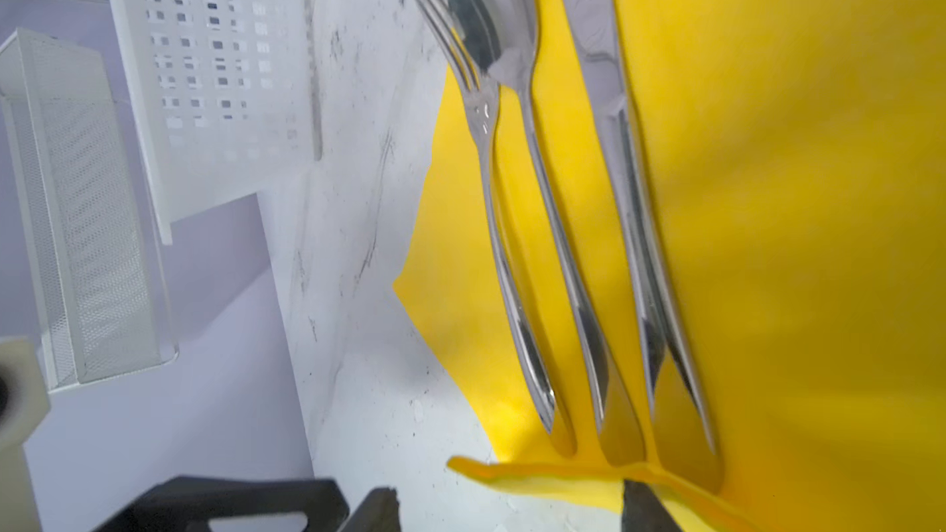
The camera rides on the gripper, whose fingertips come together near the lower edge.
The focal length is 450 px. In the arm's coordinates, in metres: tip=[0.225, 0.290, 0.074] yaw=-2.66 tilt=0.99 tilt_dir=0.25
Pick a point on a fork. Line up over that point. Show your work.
Fork: at (482, 96)
Going straight down, the gripper lands at: (656, 415)
Offset right in the image: about -0.084 m
Offset up in the image: about 0.081 m
Image right, in the arm's axes = (cos(yaw), sin(yaw)) = (cos(-2.66), sin(-2.66)) = (-0.886, -0.463)
Image up, in the arm's axes = (-sin(yaw), cos(yaw)) = (0.463, -0.886)
Move = offset right * image right + offset up * image up = -0.084 * (-0.886, -0.463) + 0.081 * (0.463, -0.886) = (0.112, -0.033) m
New position = tip + move = (0.225, 0.290) + (0.112, -0.033) = (0.337, 0.257) m
Length of the move = sqrt(0.112^2 + (-0.033)^2) = 0.117 m
Already lined up (within 0.02 m)? 0.117 >= 0.02, so no
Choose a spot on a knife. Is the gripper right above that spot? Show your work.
Knife: at (677, 403)
Going straight down, the gripper lands at: (656, 415)
Offset right in the image: about 0.006 m
Offset up in the image: about 0.007 m
Image right, in the arm's axes = (cos(yaw), sin(yaw)) = (cos(-2.66), sin(-2.66)) = (-0.886, -0.463)
Image up, in the arm's axes = (-sin(yaw), cos(yaw)) = (0.463, -0.886)
Move = offset right * image right + offset up * image up = 0.006 * (-0.886, -0.463) + 0.007 * (0.463, -0.886) = (-0.002, -0.009) m
New position = tip + move = (0.225, 0.290) + (-0.002, -0.009) = (0.223, 0.281) m
Length of the move = sqrt((-0.002)^2 + (-0.009)^2) = 0.009 m
Lined up (within 0.02 m)? 0.009 < 0.02, so yes
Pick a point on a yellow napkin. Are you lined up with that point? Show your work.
Yellow napkin: at (885, 30)
Going straight down, the gripper lands at: (656, 415)
Offset right in the image: about 0.033 m
Offset up in the image: about 0.088 m
Image right, in the arm's axes = (cos(yaw), sin(yaw)) = (cos(-2.66), sin(-2.66)) = (-0.886, -0.463)
Image up, in the arm's axes = (-sin(yaw), cos(yaw)) = (0.463, -0.886)
Move = offset right * image right + offset up * image up = 0.033 * (-0.886, -0.463) + 0.088 * (0.463, -0.886) = (0.012, -0.093) m
New position = tip + move = (0.225, 0.290) + (0.012, -0.093) = (0.237, 0.197) m
Length of the move = sqrt(0.012^2 + (-0.093)^2) = 0.094 m
Lined up (within 0.02 m)? 0.094 >= 0.02, so no
